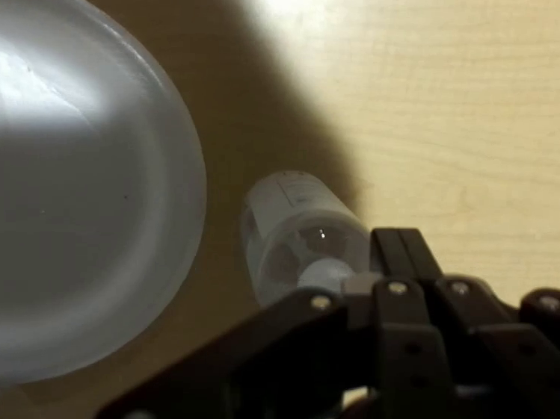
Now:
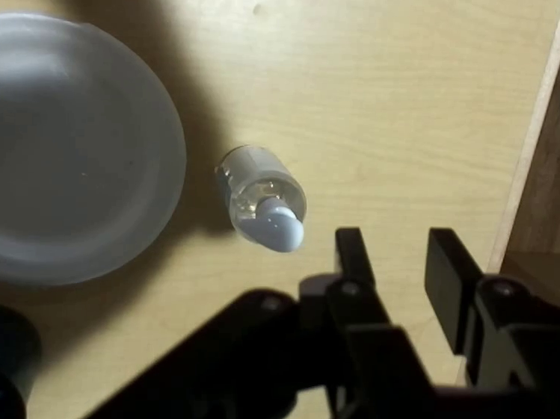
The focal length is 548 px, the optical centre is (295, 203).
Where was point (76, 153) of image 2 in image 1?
[42, 186]
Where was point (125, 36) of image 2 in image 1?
[109, 4]
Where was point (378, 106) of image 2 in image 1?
[492, 100]
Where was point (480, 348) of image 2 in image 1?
on the gripper
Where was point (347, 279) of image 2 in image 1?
on the gripper
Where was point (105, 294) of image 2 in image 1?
[95, 391]
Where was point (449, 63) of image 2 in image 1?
out of view
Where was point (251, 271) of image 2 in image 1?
hidden
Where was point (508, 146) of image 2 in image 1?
out of view
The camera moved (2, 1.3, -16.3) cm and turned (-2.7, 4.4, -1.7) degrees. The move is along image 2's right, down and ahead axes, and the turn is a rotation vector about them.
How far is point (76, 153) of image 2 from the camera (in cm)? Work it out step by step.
In image 1: (42, 186)
Lens distortion: small
Without the rotation = (42, 186) rotated by (2.7, -4.4, 1.7) degrees = (-11, 150)
Parallax in x = -11 - 76 = -87 px
Pixels from centre = -11 - 295 = -306 px
Depth = (focal length * move right - pixels from centre * move ahead) / parallax = (548 * 2 - (-306) * (-16.3)) / (-87) = (1096 - 4987.8) / (-87) = -3891.8 / (-87) = 44.7 cm
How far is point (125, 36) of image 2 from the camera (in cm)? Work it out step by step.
In image 1: (109, 4)
Lens distortion: small
Without the rotation = (109, 4) rotated by (2.7, -4.4, 1.7) degrees = (63, -39)
Parallax in y = -39 - 36 = -75 px
Pixels from centre = -39 - 203 = -242 px
Depth = (focal length * move down - pixels from centre * move ahead) / parallax = (548 * 1.3 - (-242) * (-16.3)) / (-75) = (712.4 - 3944.6) / (-75) = -3232.2 / (-75) = 43.1 cm
